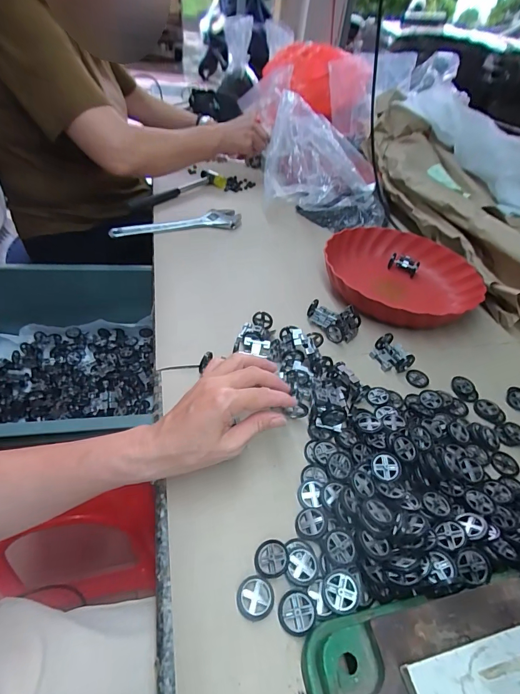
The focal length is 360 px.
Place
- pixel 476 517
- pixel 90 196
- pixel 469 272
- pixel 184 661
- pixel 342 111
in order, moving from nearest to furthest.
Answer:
pixel 184 661, pixel 476 517, pixel 469 272, pixel 90 196, pixel 342 111

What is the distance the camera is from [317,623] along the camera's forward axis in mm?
262

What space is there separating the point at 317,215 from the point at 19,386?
64.8 cm

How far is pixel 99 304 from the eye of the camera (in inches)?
28.03

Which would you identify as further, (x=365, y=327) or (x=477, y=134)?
(x=477, y=134)

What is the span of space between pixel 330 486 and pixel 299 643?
0.118 m

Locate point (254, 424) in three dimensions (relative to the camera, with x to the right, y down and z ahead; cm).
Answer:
(-0.5, 6.8, 31.9)

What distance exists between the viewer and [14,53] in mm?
579

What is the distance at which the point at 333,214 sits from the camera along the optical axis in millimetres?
725

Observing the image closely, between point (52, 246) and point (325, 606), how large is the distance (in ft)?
2.791

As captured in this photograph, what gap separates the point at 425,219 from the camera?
2.291ft

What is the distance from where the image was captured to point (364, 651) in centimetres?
23.8

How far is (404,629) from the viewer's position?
0.780ft

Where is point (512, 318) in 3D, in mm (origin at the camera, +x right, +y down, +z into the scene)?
(377, -42, 538)

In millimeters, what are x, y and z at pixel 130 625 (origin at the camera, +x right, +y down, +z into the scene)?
(-131, 282, 365)

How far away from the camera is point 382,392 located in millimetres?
429

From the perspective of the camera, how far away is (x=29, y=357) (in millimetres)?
690

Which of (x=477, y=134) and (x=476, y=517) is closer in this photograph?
(x=476, y=517)

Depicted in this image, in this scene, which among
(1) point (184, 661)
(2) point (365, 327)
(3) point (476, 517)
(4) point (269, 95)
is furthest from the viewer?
(4) point (269, 95)

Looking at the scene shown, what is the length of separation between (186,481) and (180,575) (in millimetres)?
76

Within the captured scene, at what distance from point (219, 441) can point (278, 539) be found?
0.316 feet

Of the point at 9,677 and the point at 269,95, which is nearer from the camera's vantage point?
the point at 9,677

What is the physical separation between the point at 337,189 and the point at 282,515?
634mm
